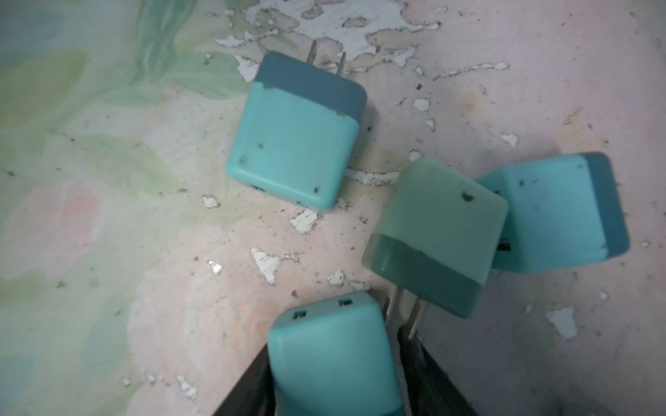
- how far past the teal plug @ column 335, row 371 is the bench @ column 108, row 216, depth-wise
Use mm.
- 20 millimeters
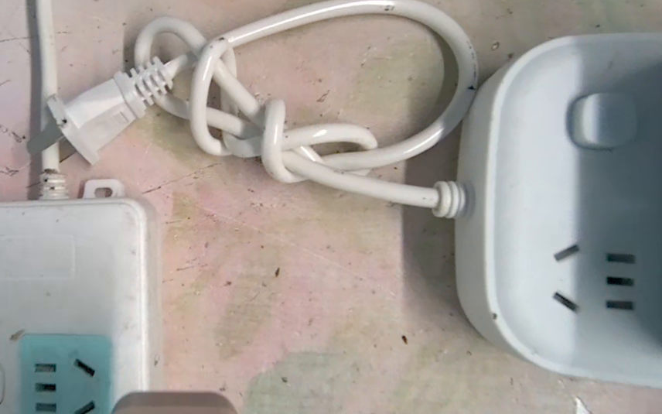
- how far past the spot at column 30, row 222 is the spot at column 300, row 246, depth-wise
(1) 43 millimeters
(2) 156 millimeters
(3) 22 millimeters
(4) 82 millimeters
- 1
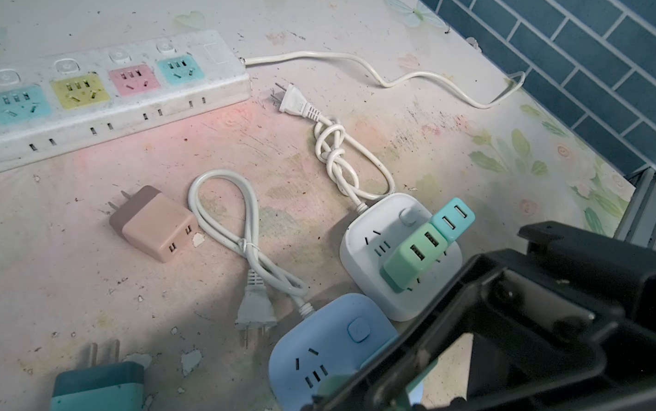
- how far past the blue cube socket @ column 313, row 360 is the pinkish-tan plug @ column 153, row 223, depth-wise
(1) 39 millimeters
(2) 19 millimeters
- 1
